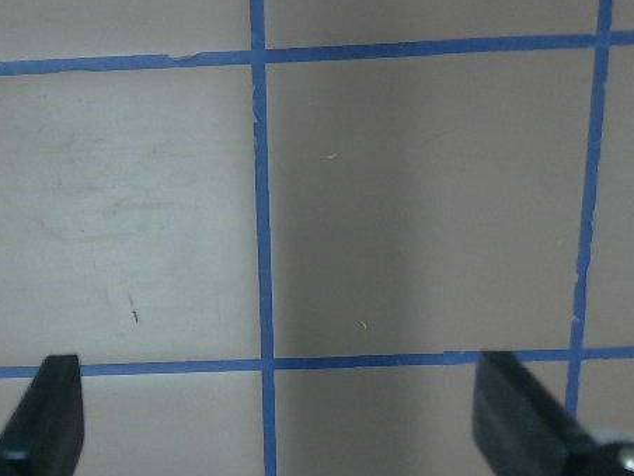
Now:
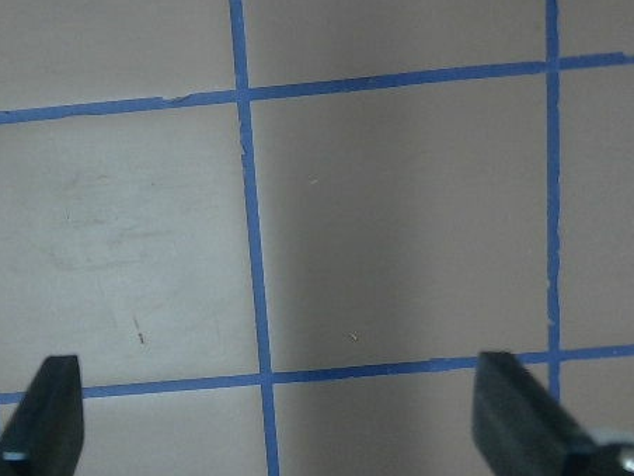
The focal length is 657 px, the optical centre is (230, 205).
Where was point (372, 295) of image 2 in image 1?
[386, 281]
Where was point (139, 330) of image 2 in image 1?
[133, 308]
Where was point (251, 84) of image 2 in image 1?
[268, 45]
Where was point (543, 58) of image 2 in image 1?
[593, 31]
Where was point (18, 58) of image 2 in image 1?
[9, 3]
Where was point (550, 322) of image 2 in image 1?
[575, 318]
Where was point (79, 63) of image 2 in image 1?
[77, 12]
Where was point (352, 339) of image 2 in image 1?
[362, 326]
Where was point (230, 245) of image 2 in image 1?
[236, 220]
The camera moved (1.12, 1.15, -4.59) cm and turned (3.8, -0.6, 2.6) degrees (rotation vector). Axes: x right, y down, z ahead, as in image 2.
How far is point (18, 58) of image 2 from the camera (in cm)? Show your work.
Match in image 1: (9, 3)
Lens distortion: small
With the camera's turn undone = (9, 3) rotated by (-3.8, 0.6, -2.6) degrees = (13, 60)
Parallax in x = 13 - 18 = -5 px, too small to triangulate
Estimated depth: about 51.5 cm
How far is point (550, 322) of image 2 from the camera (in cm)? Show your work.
Match in image 1: (575, 318)
Lens distortion: small
With the camera's turn undone = (575, 318) rotated by (-3.8, 0.6, -2.6) degrees = (594, 348)
Parallax in x = 594 - 550 = 44 px
Pixels from centre = 594 - 230 = 364 px
Depth = (focal length * move right - pixels from centre * move ahead) / parallax = (657 * 1.12 - 364 * (-4.59)) / 44 = (735.84 - (-1670.76)) / 44 = 2406.6 / 44 = 54.7 cm
